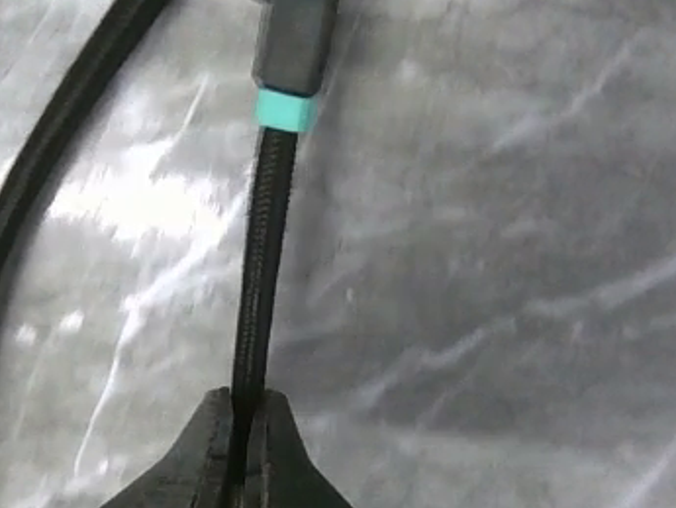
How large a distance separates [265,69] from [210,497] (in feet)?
0.188

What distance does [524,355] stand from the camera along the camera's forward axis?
0.149 m

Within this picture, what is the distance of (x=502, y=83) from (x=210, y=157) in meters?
0.050

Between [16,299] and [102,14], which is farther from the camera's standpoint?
[16,299]

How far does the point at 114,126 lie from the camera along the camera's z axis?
134 mm

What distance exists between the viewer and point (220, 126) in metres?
0.134

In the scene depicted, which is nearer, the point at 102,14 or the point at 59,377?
the point at 102,14

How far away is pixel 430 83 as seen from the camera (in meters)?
0.129

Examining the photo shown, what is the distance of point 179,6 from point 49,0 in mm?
22

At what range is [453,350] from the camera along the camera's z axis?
149 millimetres

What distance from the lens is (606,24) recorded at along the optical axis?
0.125 meters

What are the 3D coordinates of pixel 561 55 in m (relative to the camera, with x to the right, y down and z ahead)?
(0.035, -0.031, 0.127)

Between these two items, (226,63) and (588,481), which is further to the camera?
(588,481)

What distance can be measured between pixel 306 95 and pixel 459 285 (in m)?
0.051

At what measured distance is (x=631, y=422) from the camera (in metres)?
0.153

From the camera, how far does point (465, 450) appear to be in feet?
0.518

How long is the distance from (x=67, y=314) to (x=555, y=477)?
0.105 m

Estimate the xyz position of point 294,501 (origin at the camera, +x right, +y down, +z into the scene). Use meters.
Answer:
(-0.005, 0.029, 0.089)

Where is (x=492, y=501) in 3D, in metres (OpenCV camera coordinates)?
(0.033, 0.052, 0.163)

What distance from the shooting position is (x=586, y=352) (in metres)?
0.148

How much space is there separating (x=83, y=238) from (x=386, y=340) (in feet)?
0.200
